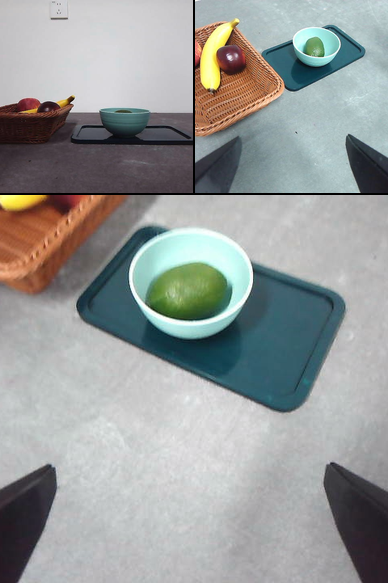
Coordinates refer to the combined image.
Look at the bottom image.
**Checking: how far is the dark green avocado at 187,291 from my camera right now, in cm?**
It's 35.1 cm away.

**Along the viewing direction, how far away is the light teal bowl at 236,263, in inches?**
It's roughly 14.7 in from the lens.

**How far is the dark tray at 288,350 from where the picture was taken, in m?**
0.383 m, roughly.

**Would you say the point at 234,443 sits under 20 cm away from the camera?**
No

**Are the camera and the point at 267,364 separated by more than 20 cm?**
Yes

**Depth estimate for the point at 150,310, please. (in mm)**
Estimated at 331 mm.

